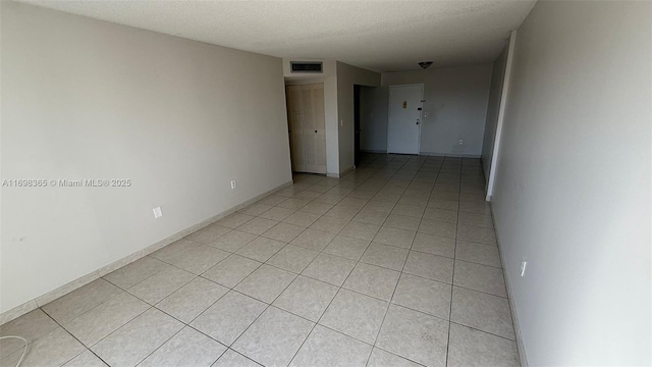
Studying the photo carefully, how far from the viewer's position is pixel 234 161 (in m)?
3.88

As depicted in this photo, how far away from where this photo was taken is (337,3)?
2.13m

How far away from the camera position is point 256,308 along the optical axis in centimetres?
205

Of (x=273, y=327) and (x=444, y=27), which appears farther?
(x=444, y=27)

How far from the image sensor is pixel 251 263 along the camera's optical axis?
2648 mm

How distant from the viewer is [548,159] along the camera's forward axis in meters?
1.55

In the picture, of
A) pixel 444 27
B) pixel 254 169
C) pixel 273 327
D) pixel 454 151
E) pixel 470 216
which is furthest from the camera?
pixel 454 151

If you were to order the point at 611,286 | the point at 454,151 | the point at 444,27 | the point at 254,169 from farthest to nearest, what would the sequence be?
1. the point at 454,151
2. the point at 254,169
3. the point at 444,27
4. the point at 611,286

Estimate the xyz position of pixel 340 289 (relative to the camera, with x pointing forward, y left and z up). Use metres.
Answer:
(2.23, -0.12, -0.89)

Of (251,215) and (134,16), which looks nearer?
(134,16)

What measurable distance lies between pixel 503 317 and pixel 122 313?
2848mm

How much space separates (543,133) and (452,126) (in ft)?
18.6

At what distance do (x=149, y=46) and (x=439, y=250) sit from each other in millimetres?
3636

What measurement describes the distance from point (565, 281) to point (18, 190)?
347 cm

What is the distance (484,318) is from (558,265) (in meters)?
0.85

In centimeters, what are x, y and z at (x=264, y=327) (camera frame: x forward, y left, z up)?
(187, 44, -102)

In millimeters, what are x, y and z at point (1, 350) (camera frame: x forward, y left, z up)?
(1777, 2182, -1120)

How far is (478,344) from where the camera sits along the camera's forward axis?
5.49ft

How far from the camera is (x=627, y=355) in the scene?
73 centimetres

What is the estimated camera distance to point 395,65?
5.81 metres

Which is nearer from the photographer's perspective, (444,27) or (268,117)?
(444,27)

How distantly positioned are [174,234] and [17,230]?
1290mm

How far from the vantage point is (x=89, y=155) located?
7.70 ft
